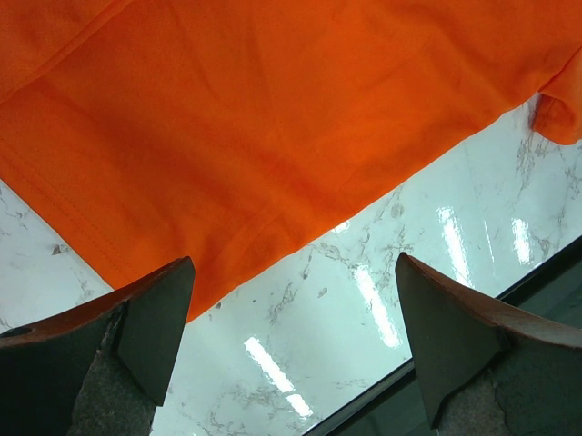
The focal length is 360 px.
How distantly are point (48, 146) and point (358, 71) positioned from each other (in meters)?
0.198

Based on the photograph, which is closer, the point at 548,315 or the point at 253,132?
the point at 253,132

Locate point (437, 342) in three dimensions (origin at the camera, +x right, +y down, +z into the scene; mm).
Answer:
(42, 37, 105)

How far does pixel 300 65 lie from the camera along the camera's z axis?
0.757 ft

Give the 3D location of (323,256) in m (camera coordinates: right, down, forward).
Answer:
(0.022, 0.030, 0.290)

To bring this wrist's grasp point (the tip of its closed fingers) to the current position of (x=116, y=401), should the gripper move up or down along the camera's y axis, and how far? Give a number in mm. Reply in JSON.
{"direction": "down", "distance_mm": 26}

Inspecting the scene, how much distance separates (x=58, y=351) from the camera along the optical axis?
66 mm

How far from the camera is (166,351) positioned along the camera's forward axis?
0.120 m

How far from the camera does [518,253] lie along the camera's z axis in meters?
0.376

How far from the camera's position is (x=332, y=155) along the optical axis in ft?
0.853

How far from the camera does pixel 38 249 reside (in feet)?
0.706

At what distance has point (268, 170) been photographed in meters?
0.244

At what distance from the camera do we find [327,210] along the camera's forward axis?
26.5 centimetres

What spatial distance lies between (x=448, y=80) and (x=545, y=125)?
110 millimetres

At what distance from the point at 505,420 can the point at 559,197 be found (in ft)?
1.252

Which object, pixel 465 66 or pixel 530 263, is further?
pixel 530 263

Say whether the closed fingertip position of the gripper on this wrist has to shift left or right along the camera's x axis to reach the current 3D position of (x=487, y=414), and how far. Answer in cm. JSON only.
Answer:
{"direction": "right", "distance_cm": 4.4}

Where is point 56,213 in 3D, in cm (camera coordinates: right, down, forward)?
(-14.2, -0.3, 21.0)

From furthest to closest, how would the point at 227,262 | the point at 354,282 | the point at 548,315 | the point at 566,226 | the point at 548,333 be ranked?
the point at 548,315
the point at 566,226
the point at 354,282
the point at 227,262
the point at 548,333

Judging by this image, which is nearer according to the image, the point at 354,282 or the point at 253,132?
the point at 253,132

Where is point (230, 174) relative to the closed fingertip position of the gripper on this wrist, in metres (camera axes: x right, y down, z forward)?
(-0.042, -0.048, 0.087)

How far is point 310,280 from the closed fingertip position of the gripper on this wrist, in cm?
14.8

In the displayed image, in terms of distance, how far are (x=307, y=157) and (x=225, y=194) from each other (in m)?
0.063

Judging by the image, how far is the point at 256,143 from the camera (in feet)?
0.777

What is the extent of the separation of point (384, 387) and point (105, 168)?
13.21 inches

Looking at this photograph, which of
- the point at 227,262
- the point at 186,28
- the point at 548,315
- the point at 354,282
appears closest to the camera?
the point at 186,28

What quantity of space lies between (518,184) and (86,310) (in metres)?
0.371
